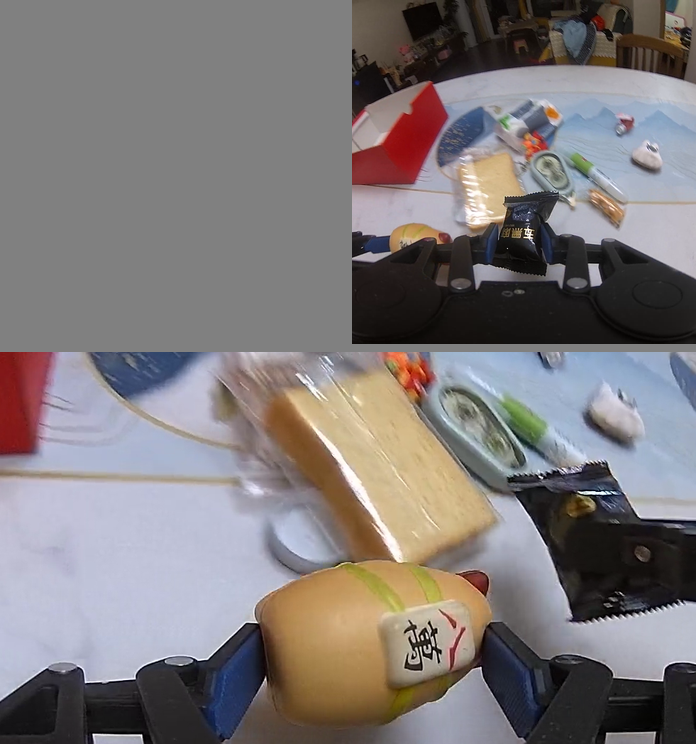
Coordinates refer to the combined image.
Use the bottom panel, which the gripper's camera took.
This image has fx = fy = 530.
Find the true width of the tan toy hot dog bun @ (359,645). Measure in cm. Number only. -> 5.9
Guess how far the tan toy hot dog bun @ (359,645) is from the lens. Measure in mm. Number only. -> 130
